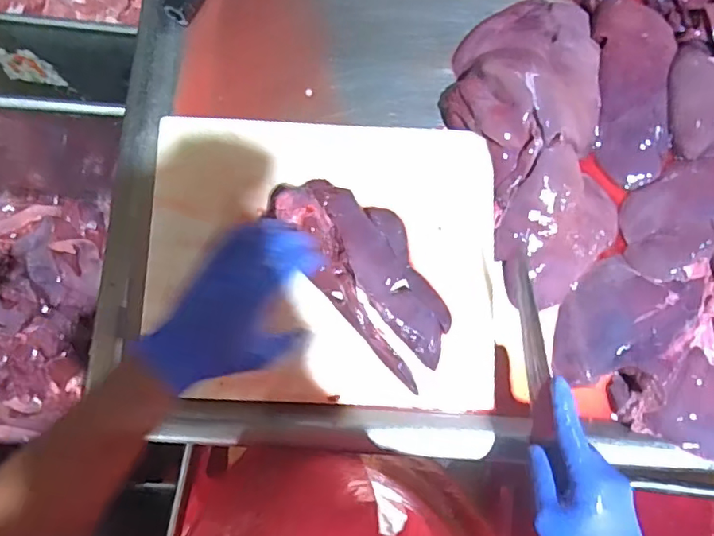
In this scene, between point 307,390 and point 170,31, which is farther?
point 170,31

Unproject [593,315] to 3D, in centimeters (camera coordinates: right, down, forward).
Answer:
(25.7, 5.1, 58.5)

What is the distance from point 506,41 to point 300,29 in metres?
0.24

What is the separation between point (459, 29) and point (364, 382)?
1.428 feet

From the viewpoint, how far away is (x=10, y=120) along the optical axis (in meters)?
1.14

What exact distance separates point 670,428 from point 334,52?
0.56 m

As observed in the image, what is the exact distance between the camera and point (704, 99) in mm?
622

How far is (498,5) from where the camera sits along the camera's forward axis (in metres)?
0.66

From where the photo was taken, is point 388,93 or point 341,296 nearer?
point 341,296

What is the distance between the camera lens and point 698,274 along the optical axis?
1.901 ft

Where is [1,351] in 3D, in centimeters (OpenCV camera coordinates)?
(-75.1, 17.5, 113.6)

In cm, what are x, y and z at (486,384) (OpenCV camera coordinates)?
(13.8, 12.3, 57.1)

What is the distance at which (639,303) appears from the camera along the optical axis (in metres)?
0.58

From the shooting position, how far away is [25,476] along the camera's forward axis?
0.36 m

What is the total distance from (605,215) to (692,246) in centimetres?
9.3

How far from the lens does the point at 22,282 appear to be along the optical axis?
1.15 meters

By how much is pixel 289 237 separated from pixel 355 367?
153 mm

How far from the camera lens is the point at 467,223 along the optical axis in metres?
0.59

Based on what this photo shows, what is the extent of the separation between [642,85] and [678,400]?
35.0 centimetres

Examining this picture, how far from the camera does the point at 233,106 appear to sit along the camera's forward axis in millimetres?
618
